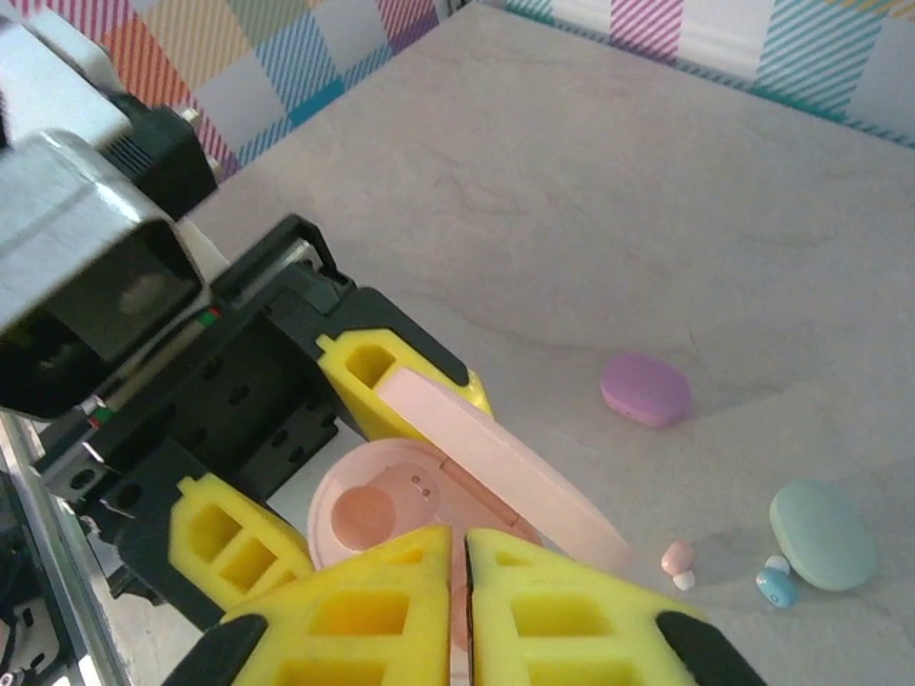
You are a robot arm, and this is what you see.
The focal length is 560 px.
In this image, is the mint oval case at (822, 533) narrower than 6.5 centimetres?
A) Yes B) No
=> A
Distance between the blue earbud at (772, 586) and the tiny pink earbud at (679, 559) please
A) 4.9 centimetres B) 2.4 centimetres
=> A
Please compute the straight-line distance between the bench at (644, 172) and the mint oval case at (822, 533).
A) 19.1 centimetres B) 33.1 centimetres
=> B
